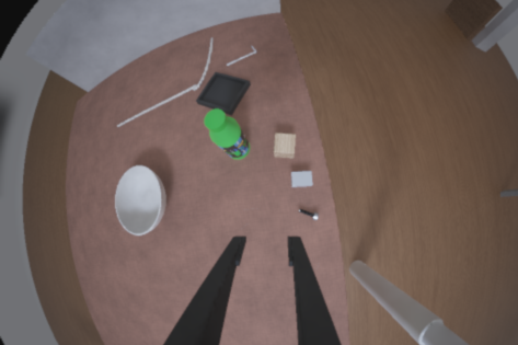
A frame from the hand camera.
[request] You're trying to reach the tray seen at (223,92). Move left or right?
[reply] left
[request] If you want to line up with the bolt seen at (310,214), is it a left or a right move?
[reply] right
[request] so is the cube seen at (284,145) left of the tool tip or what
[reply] nope
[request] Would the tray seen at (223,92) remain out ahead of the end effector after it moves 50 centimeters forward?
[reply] nope
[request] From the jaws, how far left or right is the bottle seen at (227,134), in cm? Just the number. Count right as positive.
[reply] -6.5
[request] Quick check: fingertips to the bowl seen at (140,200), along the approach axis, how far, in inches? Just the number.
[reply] 9.0
